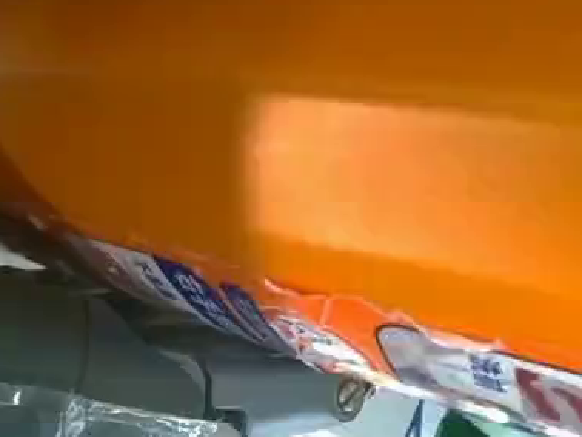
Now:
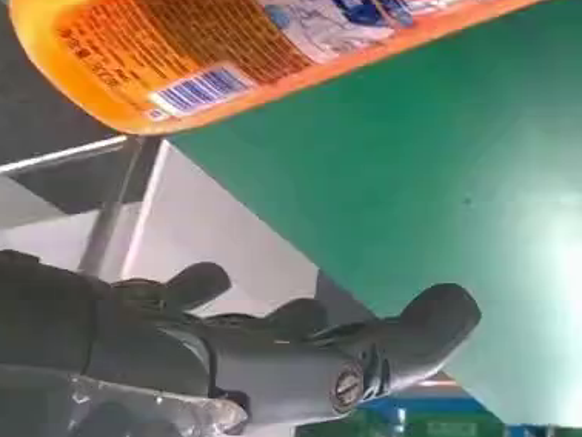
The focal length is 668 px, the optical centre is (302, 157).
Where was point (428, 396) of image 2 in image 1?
out of view
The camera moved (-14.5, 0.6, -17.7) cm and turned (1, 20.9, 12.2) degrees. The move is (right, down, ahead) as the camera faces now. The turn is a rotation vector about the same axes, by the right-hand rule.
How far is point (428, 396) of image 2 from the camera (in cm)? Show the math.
In image 1: out of view, so can't triangulate
Depth by eye ~ 272.2 cm
